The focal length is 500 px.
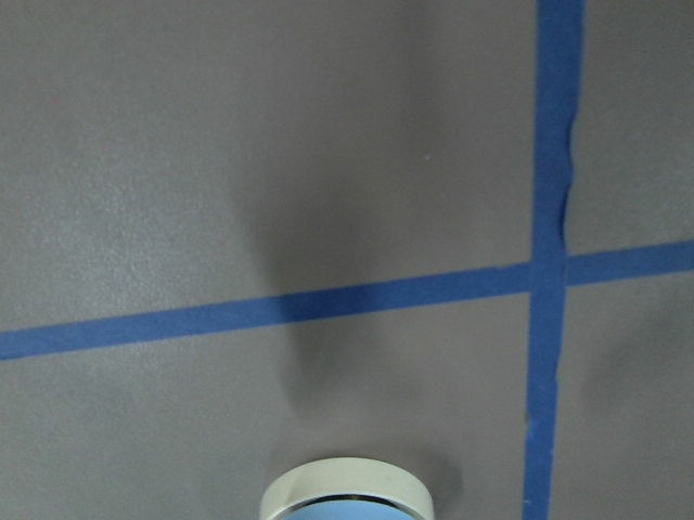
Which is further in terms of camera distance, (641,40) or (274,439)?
(274,439)

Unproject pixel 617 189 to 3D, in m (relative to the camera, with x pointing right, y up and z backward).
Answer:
(0.079, 0.021, -0.146)

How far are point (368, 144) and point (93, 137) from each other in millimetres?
76

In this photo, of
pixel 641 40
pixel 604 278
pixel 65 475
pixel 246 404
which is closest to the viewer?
pixel 641 40

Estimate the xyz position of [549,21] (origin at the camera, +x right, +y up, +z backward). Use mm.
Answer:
(51, 60, -126)

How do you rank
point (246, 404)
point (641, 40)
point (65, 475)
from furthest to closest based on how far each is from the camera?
point (65, 475) → point (246, 404) → point (641, 40)

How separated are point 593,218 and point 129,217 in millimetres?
139

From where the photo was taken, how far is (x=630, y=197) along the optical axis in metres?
0.147

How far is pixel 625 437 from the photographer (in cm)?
18.8

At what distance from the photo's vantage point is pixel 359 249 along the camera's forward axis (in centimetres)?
15.3

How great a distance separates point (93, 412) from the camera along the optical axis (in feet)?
0.611

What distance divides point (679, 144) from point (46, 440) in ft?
0.786

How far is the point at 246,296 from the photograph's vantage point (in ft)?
0.529

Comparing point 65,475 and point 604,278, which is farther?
point 65,475

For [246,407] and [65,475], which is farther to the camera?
[65,475]

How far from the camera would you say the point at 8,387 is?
0.180 m

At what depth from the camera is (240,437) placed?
0.630ft

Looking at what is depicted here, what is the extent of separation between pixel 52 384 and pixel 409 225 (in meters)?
0.138

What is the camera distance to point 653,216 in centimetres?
15.0

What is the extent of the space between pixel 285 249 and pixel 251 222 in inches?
0.52

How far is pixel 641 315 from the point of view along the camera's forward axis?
6.39 inches

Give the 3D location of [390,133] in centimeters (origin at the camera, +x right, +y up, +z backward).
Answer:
(1.2, 3.5, -13.9)

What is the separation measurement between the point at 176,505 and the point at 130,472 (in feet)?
0.083
